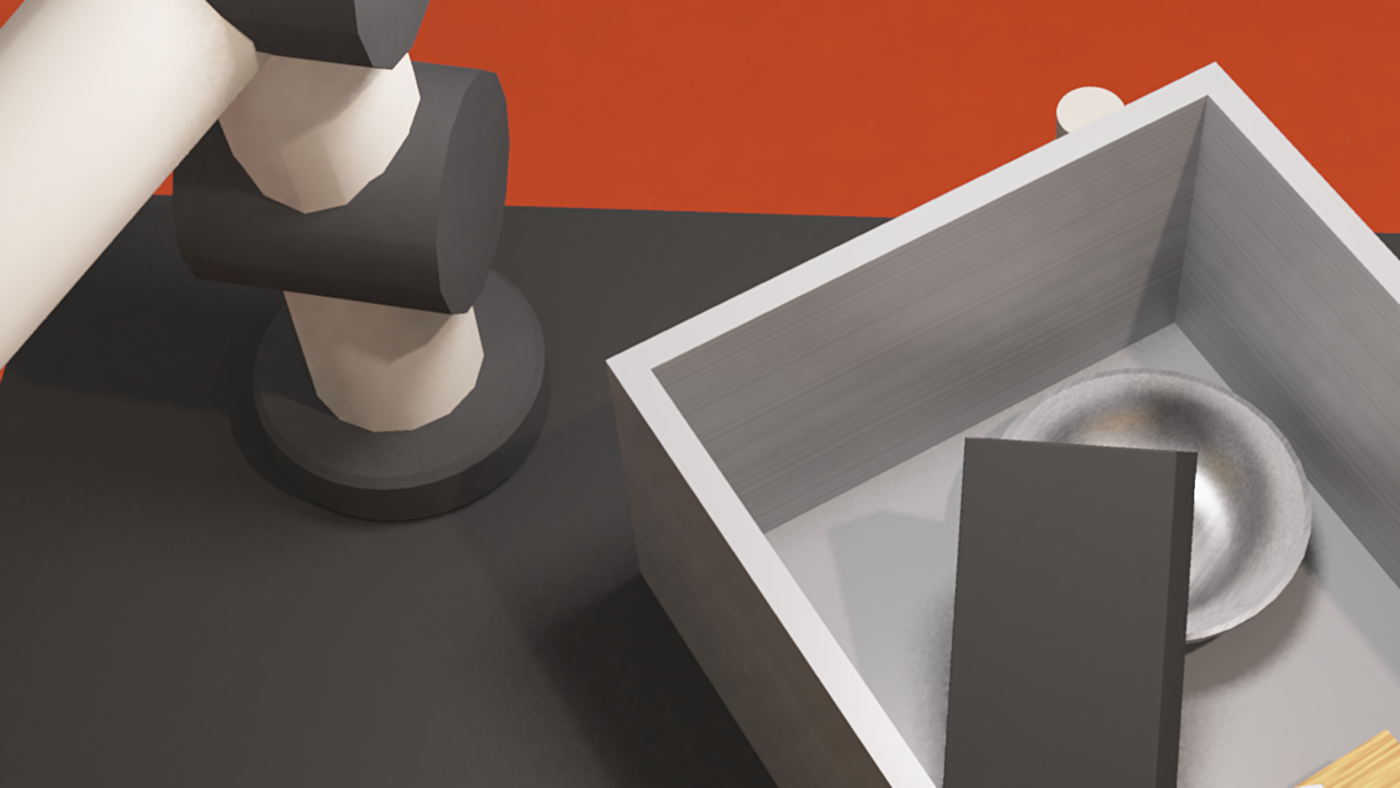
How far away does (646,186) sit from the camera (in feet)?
7.072

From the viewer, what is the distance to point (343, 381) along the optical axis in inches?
46.60

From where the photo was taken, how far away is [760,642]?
1.035 m

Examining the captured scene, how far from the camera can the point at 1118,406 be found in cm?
120.4

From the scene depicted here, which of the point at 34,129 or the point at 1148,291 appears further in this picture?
the point at 1148,291

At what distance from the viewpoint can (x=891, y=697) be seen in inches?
45.33

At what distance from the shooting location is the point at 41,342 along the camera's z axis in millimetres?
1297

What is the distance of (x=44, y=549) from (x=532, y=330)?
252 millimetres

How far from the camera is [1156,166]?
1.141 m

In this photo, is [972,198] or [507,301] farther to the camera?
[507,301]

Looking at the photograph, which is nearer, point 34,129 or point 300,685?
point 34,129

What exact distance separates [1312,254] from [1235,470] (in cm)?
13.2

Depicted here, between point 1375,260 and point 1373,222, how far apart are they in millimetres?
1060

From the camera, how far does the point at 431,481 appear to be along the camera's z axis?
119.8cm

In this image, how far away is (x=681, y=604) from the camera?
1146 millimetres

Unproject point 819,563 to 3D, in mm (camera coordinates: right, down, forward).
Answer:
(55, 78, 1193)

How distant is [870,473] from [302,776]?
0.963 ft

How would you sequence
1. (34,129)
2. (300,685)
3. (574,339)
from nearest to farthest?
(34,129)
(300,685)
(574,339)

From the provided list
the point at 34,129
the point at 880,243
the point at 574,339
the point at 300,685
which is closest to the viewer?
the point at 34,129

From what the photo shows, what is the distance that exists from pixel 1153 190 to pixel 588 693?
337 mm

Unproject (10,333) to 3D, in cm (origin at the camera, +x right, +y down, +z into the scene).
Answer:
(-25.6, -2.2, 96.8)

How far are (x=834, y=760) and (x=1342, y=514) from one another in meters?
0.309

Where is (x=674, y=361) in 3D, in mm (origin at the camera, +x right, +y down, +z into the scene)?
(-10, -13, 1061)
